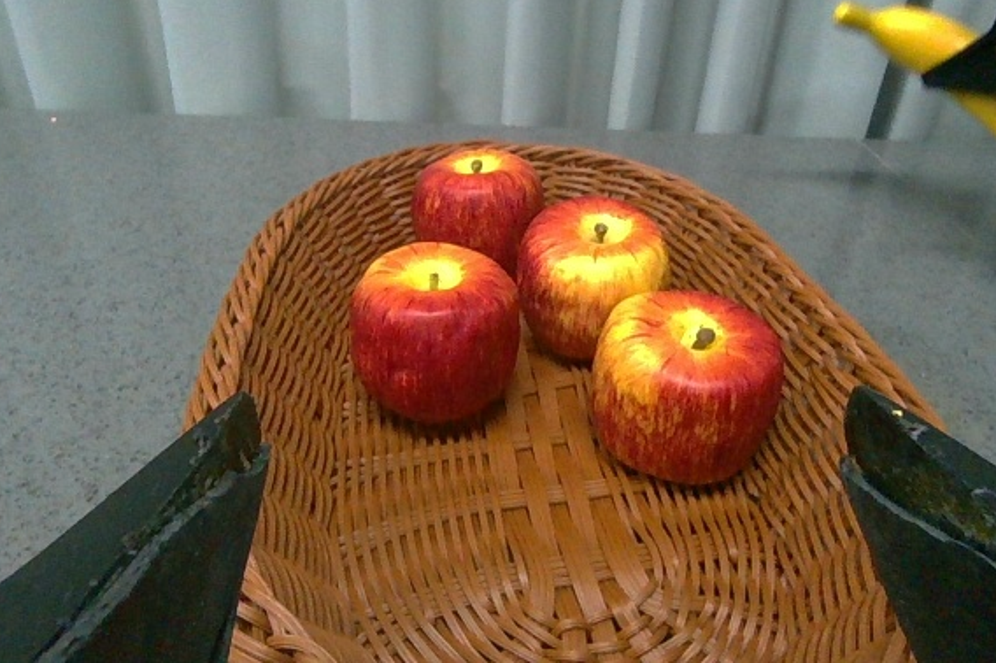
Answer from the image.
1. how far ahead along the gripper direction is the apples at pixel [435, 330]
About 12.9 cm along the axis.
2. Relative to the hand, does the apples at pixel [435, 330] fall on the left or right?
Left, as far as I can tell.
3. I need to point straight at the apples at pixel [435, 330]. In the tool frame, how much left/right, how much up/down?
Go 2.4 cm to the left and 8.3 cm down.
